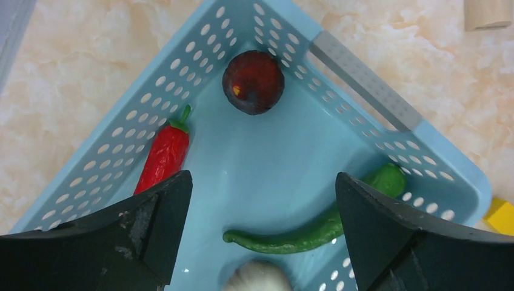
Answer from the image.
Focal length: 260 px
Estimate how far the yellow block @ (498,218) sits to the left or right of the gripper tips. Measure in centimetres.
Right 21 cm
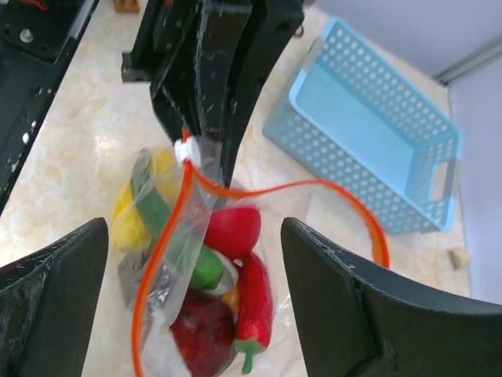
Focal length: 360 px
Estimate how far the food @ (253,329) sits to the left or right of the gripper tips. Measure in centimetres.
Right 4 cm
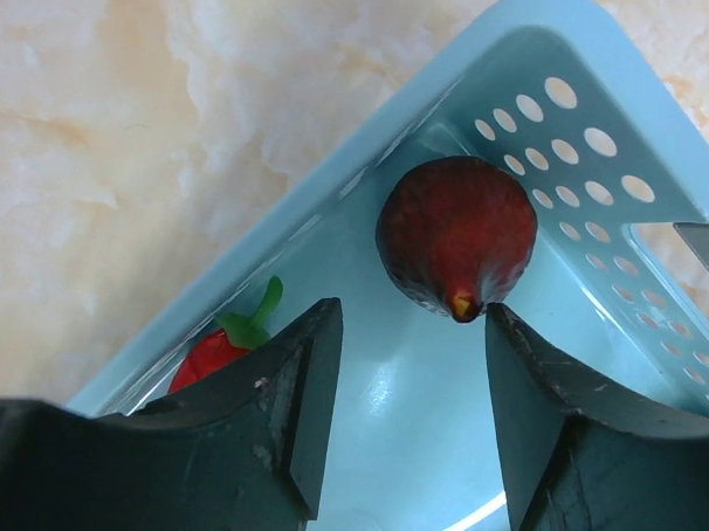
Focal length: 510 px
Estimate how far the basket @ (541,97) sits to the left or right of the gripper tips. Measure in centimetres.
Right 3 cm
